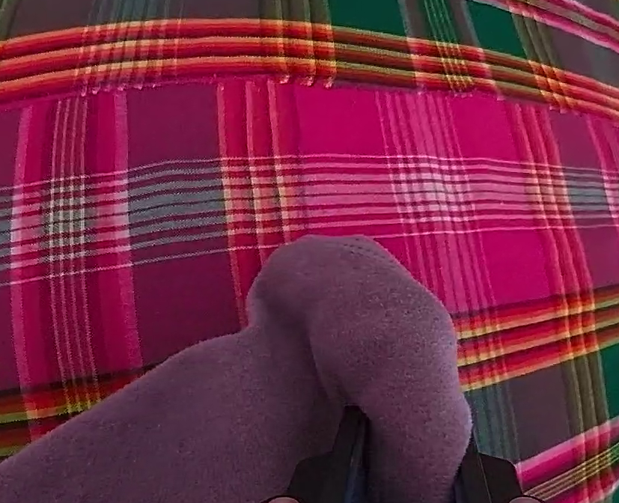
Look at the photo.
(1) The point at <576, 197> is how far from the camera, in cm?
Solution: The depth is 21.2 centimeters.
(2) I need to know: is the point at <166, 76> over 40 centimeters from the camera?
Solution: no
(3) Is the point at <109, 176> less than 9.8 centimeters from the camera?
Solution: no
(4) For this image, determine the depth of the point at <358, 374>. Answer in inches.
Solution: Estimated at 4.5 inches.
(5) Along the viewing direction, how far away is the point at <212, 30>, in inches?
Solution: 6.8 inches or so.
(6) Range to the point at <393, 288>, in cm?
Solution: It's 12.2 centimeters away.
